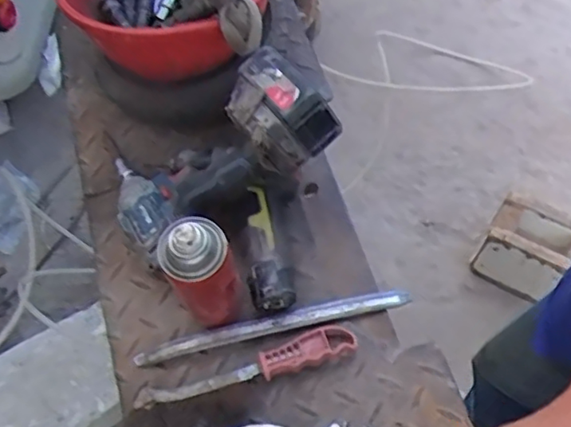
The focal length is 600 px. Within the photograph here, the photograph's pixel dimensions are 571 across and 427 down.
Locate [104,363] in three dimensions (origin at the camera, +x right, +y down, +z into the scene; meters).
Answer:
(-0.361, 0.300, 1.208)

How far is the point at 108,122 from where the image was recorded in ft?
2.56

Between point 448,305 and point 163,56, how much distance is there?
1050 mm

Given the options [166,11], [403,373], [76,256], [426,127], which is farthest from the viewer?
[426,127]

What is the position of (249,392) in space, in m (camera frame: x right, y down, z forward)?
(-0.036, 0.177, 0.598)

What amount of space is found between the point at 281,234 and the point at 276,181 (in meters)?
0.06

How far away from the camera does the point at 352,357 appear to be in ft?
2.01

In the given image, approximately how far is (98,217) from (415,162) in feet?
4.18

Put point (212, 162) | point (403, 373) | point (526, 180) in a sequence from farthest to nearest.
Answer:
point (526, 180) → point (212, 162) → point (403, 373)

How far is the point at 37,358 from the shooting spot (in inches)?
46.03

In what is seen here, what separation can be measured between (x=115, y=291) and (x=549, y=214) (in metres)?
1.12

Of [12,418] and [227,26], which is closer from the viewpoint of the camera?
[227,26]

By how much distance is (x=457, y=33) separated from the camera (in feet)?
6.98

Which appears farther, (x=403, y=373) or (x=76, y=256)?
(x=76, y=256)

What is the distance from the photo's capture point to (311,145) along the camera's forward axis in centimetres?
63.0

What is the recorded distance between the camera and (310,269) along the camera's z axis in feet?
2.19

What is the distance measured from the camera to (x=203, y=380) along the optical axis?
600 mm

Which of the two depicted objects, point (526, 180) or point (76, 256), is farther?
point (526, 180)

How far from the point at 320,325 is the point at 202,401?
0.14m

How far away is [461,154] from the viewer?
6.056 feet

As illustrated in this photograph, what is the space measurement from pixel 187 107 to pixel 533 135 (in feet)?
4.69

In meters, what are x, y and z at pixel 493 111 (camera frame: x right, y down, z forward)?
(0.669, -0.330, 1.947)

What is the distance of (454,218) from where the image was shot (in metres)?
1.67
